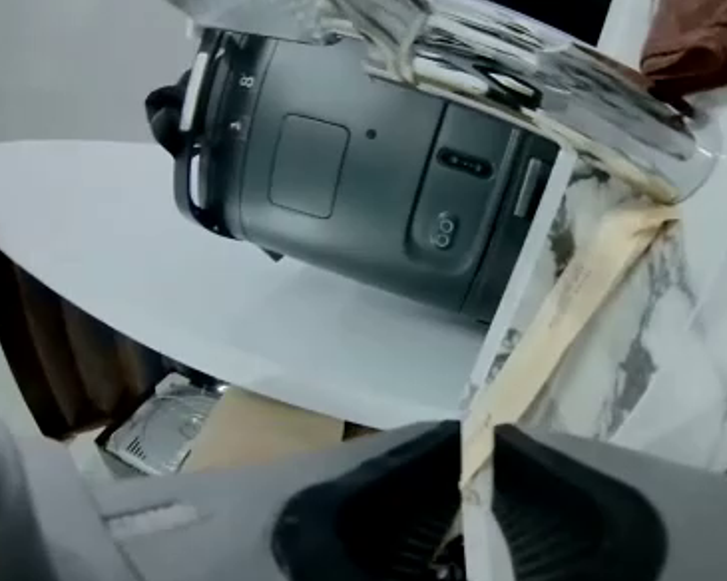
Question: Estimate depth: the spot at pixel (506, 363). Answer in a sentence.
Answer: The spot at pixel (506, 363) is at a depth of 17.5 centimetres.

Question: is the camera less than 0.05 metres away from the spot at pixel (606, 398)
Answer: nope

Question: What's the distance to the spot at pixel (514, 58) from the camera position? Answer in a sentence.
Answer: Along the camera's viewing axis, the spot at pixel (514, 58) is 7.8 centimetres out.

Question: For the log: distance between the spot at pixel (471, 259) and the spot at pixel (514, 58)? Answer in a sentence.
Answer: Measured point to point, the spot at pixel (471, 259) and the spot at pixel (514, 58) are 42.9 centimetres apart.

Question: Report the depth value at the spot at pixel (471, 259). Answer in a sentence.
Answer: The spot at pixel (471, 259) lies at roughly 48.5 centimetres from the camera.

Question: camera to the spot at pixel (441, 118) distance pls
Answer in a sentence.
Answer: The spot at pixel (441, 118) lies at roughly 41.9 centimetres from the camera.

